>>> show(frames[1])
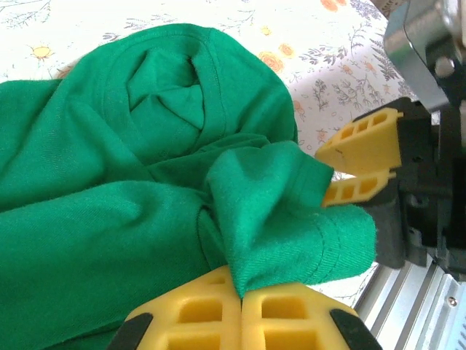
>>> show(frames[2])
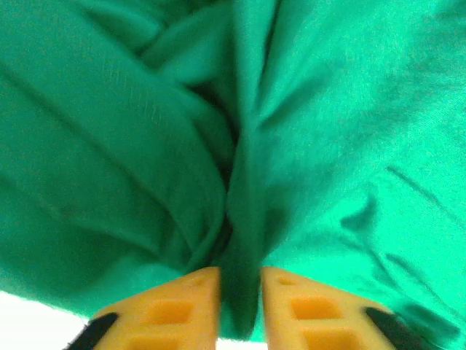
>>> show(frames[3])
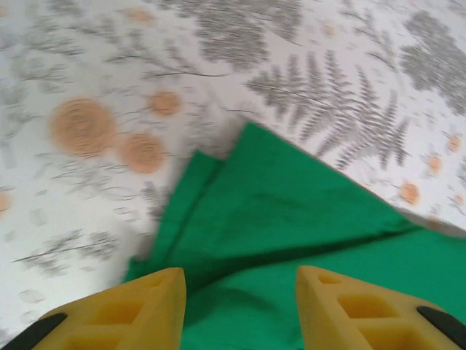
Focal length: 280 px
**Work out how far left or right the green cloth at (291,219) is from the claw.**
3.8 centimetres right, approximately.

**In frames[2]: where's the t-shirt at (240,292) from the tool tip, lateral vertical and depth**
The t-shirt at (240,292) is 0.0 centimetres left, 0.4 centimetres down and 0.2 centimetres back.

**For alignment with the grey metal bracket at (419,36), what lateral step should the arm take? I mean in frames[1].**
6.4 centimetres right, more or less.

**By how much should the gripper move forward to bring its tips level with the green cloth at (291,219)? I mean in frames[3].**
10.2 centimetres.

